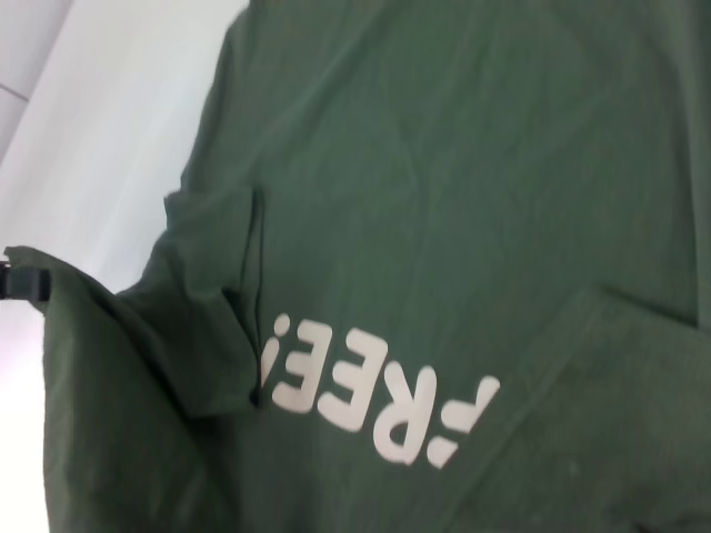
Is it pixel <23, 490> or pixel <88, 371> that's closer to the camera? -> Pixel <88, 371> is closer.
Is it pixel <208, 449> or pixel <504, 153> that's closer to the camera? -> Pixel <504, 153> is closer.
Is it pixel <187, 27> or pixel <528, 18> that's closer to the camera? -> Pixel <528, 18> is closer.
